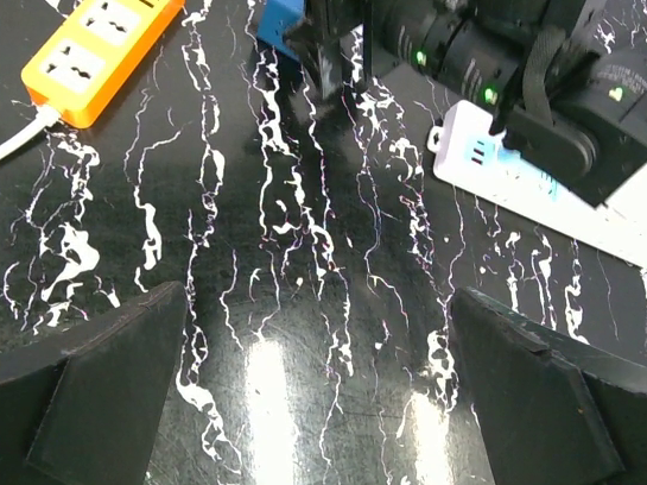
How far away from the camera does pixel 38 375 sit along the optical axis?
7.5 centimetres

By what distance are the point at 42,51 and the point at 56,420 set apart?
0.352m

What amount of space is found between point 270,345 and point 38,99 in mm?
259

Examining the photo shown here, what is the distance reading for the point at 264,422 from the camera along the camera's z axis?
0.366 m

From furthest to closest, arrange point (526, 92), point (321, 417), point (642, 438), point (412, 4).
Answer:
1. point (321, 417)
2. point (412, 4)
3. point (526, 92)
4. point (642, 438)

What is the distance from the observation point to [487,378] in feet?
0.398

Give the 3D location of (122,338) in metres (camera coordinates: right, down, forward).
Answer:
(-0.045, 0.021, 0.103)

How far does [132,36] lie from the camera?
1.189 feet

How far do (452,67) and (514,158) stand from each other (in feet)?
0.634

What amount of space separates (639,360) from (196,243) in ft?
1.589

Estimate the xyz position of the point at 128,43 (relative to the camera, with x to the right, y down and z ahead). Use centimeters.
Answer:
(-15.3, -15.6, 36.0)

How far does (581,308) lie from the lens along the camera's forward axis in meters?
0.490

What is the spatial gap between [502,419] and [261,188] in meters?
0.322

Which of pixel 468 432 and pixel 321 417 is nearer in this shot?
pixel 321 417

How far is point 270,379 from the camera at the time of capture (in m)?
0.374

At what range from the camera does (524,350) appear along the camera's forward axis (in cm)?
9.9

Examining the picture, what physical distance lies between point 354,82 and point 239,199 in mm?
170

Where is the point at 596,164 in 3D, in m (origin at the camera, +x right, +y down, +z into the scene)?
(0.157, -0.045, 0.264)

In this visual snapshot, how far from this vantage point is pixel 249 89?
419 millimetres

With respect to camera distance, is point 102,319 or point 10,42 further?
point 10,42

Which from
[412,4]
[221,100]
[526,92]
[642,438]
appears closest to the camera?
[642,438]

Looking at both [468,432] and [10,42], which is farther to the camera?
[468,432]

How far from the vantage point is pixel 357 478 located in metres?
0.381
